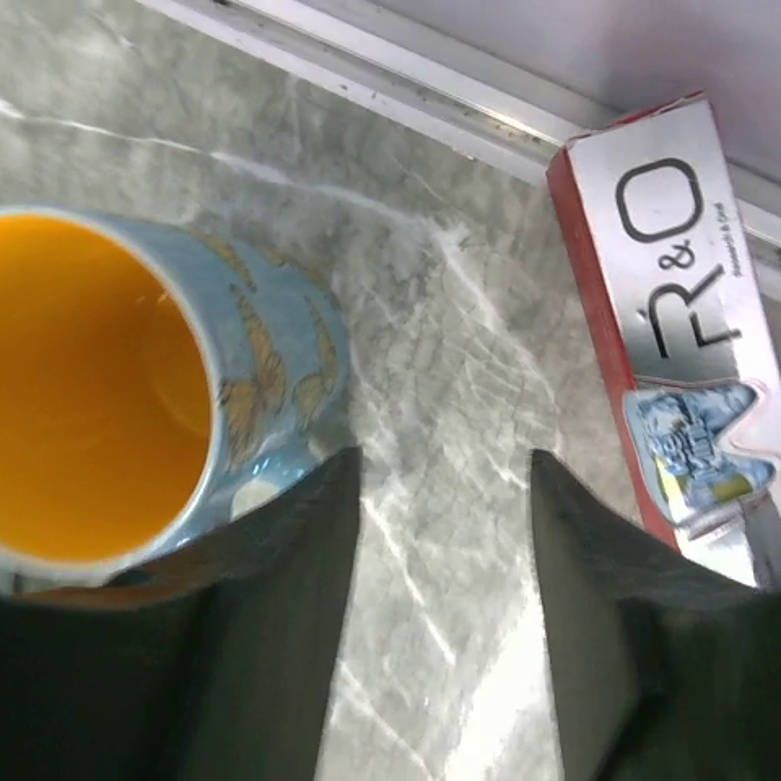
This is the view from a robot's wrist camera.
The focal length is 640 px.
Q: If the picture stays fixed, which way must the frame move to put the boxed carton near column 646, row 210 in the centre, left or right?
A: right
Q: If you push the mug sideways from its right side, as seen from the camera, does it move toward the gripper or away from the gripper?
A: away from the gripper
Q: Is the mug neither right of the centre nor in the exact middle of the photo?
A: yes
